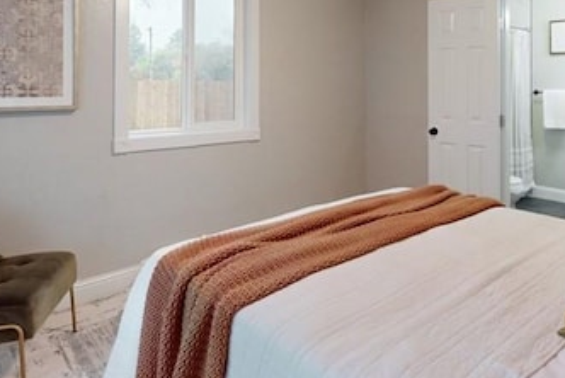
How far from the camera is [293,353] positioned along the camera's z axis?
1178 millimetres

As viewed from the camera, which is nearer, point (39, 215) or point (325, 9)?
point (39, 215)

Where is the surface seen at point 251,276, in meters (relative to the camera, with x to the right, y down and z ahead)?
(-0.08, 0.25, 1.51)

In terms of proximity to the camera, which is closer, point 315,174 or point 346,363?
point 346,363

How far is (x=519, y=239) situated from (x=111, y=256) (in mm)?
2568

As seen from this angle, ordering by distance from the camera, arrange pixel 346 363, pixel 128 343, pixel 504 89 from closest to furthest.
pixel 346 363 → pixel 128 343 → pixel 504 89

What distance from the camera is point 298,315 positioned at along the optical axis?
4.21 feet

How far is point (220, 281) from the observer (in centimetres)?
150

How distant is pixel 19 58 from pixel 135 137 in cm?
80

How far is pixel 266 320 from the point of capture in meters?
1.30

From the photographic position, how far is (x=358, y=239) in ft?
5.96

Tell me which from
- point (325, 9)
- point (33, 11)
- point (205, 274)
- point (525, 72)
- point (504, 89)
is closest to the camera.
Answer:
point (205, 274)

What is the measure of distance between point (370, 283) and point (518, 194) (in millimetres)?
4201

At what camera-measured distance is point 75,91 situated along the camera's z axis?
124 inches

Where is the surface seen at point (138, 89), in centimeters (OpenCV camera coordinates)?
(-94, -69, 353)

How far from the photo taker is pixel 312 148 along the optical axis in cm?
434

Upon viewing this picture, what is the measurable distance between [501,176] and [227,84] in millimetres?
2241

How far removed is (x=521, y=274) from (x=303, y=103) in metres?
2.99

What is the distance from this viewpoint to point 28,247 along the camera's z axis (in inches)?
124

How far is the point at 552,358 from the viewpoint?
1.03 metres

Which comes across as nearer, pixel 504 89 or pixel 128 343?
pixel 128 343

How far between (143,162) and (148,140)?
0.15 m

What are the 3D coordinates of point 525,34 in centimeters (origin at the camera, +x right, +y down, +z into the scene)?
(266, -169, 496)
